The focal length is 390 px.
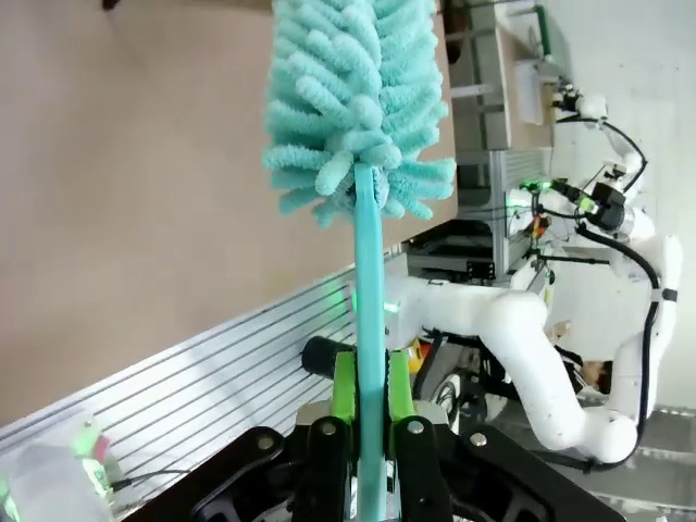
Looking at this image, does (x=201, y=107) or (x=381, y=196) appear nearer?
(x=381, y=196)

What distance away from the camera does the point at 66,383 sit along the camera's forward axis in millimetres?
317

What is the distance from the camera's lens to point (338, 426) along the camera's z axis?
0.100 m

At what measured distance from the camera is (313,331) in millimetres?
812

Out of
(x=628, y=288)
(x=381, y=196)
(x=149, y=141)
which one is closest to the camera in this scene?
(x=381, y=196)

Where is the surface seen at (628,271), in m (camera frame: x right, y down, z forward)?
(0.637, 0.012, 0.739)

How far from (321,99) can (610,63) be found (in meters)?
3.621

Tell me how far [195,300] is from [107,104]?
24.2 cm

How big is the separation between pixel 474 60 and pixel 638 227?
110.90 inches

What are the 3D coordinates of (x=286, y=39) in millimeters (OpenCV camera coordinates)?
(-24, -88, 135)

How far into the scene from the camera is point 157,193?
1.260 feet

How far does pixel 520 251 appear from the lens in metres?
2.158

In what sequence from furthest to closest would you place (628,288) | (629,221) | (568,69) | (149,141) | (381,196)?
1. (628,288)
2. (568,69)
3. (629,221)
4. (149,141)
5. (381,196)

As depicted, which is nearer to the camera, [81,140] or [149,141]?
[81,140]

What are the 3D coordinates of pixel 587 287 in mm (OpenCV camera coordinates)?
(2330, 208, 3343)

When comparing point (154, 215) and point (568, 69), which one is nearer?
point (154, 215)

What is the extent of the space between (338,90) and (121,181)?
317 millimetres

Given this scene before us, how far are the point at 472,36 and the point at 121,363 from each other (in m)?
3.480

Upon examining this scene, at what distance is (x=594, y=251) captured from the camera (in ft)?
7.271

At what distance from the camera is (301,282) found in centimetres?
57.2

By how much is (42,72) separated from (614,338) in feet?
14.240

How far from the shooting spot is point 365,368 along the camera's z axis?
0.411ft

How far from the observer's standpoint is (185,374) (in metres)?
0.584
